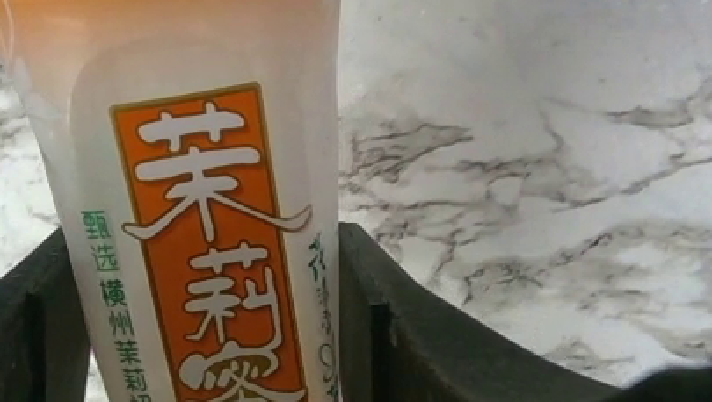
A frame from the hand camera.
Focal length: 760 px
The distance between the lens and the point at (x=702, y=353) is 253 mm.
The distance between the lens and the point at (x=225, y=123) is 97 mm.
The distance between the lens and the point at (x=292, y=218) is 107 mm.
The distance between the lens and the point at (x=160, y=283) is 106 mm.
The distance between the lens and the point at (x=306, y=394) is 121 mm.
The distance between the lens and the point at (x=250, y=257) is 107 mm.
The z-distance from the camera to the point at (x=104, y=53) is 89 mm.
The distance separating the point at (x=225, y=123) and the point at (x=702, y=353) is roughly 205 mm.
